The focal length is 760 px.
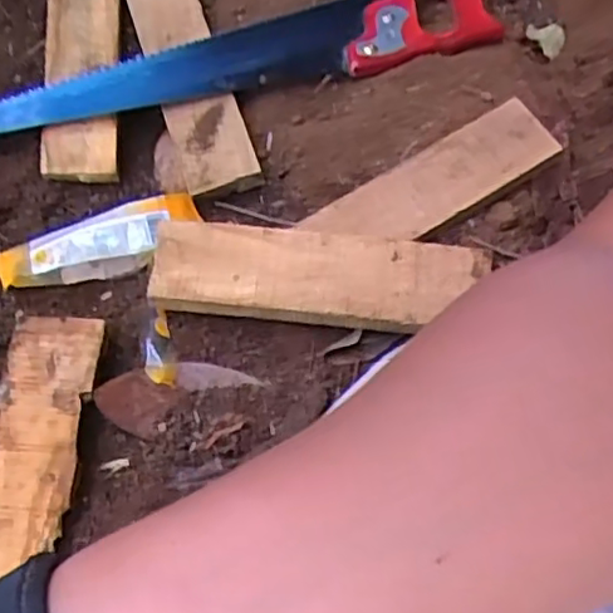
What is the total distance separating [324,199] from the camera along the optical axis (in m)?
0.62

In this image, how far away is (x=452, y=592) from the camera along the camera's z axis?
19.2 cm

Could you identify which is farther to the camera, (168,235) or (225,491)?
(168,235)

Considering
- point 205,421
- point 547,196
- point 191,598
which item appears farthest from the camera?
point 547,196

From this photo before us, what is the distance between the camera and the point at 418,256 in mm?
537

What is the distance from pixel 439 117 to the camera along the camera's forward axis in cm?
62.3

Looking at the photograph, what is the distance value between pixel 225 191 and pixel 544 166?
10.01 inches

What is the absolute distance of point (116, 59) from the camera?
26.26 inches

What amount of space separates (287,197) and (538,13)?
30.1 cm

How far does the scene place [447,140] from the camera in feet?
1.97

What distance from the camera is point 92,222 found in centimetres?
58.4

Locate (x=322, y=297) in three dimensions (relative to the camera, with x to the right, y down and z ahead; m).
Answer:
(0.011, -0.006, 0.525)

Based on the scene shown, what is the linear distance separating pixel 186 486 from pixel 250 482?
318 mm

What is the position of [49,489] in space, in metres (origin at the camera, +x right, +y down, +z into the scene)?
(-0.163, 0.116, 0.476)

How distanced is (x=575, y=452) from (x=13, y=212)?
540mm

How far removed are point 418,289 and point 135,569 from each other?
1.252 ft

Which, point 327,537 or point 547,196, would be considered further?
point 547,196

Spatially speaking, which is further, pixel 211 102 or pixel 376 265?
pixel 211 102

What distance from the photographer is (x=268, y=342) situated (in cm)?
55.7

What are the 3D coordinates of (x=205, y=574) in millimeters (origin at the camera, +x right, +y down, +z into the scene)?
(-24, 63, 176)

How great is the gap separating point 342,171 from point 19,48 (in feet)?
1.15

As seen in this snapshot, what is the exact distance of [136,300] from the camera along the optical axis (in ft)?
1.93

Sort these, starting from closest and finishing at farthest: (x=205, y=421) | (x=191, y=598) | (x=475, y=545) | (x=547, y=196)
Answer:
(x=191, y=598) < (x=475, y=545) < (x=205, y=421) < (x=547, y=196)
